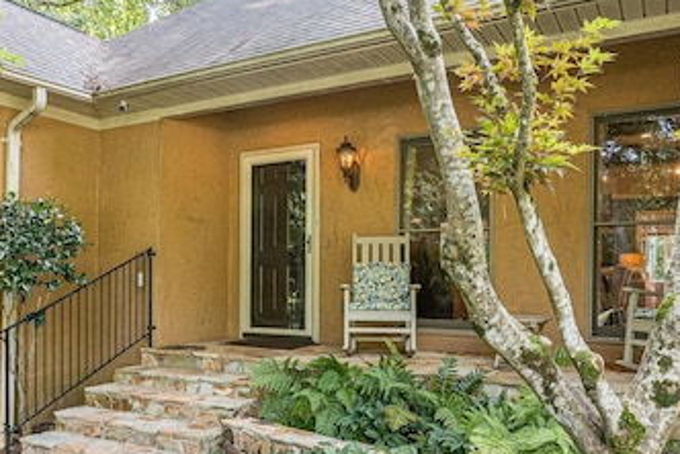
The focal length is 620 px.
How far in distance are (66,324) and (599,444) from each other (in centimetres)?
465

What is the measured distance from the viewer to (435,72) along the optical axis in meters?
2.94

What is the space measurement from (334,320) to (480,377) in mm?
2095

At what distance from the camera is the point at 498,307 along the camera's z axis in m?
2.81

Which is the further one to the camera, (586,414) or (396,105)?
(396,105)

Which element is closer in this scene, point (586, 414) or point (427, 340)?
point (586, 414)

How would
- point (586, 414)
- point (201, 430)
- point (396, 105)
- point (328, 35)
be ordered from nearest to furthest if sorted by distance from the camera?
point (586, 414), point (201, 430), point (328, 35), point (396, 105)

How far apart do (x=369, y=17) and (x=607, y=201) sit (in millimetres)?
2306

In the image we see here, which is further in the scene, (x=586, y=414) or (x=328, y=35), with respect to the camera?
(x=328, y=35)

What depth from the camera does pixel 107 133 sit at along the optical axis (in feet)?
20.1

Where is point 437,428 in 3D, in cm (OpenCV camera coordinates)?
(56, 119, 365)

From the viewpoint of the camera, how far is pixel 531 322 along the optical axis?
461cm

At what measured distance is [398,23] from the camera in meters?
2.96

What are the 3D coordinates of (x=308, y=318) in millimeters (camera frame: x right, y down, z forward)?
(-336, 920, 6158)

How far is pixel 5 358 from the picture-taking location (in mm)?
4872

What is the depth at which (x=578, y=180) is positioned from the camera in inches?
203

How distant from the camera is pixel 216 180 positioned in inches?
256

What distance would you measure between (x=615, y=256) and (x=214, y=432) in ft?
10.9

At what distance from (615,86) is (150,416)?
4.32 m

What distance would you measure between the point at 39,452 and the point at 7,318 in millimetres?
1261

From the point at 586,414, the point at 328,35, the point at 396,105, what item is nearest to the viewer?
the point at 586,414

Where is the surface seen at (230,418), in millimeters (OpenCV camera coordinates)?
(-776, 1348, 4198)

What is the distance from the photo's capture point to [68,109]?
5.82 meters
